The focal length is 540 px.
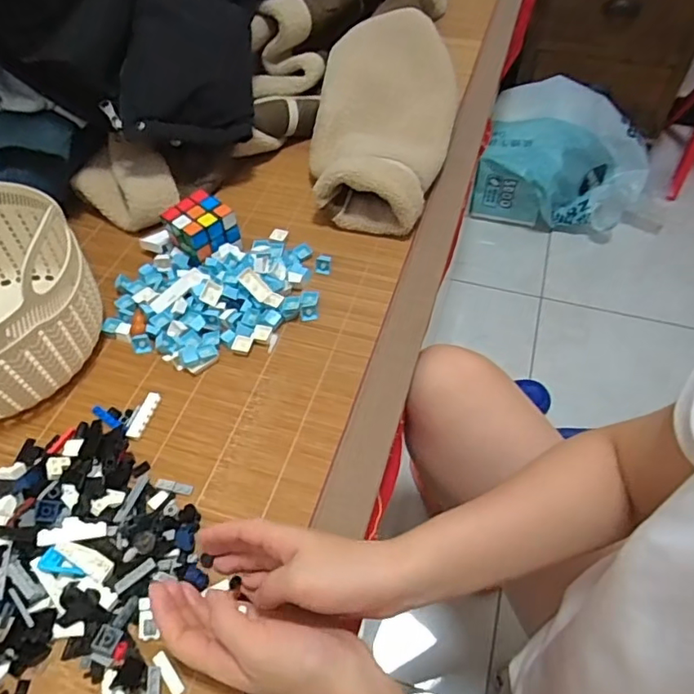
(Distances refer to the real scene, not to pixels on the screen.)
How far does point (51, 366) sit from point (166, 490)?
16.0cm

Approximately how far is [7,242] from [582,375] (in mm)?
1009

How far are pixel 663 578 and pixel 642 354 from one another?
3.209 ft

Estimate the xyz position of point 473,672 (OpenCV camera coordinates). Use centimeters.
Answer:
(18.5, 47.5, 78.0)

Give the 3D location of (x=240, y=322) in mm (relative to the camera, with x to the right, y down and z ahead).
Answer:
(-113, -26, 574)

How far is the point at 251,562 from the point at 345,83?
2.096 feet

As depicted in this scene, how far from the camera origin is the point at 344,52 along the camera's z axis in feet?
2.54

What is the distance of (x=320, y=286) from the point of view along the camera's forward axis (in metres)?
0.62

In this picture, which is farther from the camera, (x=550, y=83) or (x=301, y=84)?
(x=550, y=83)

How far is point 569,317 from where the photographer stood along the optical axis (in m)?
1.20

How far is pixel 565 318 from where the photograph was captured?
3.938 feet

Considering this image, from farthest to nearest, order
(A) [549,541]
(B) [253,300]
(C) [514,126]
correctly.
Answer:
(C) [514,126]
(B) [253,300]
(A) [549,541]

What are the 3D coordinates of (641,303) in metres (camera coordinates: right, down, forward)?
(0.676, -0.100, 1.224)

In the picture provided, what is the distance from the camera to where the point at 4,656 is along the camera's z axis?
39.7 centimetres

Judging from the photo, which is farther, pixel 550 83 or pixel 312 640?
pixel 550 83

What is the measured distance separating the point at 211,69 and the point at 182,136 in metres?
0.10

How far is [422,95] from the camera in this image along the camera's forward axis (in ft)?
2.58

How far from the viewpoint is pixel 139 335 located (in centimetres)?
56.8

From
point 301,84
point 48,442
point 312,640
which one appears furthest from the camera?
point 301,84

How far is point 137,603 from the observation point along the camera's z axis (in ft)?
1.35

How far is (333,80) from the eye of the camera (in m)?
0.76

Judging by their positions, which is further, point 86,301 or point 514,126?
point 514,126

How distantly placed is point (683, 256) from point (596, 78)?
20.06 inches
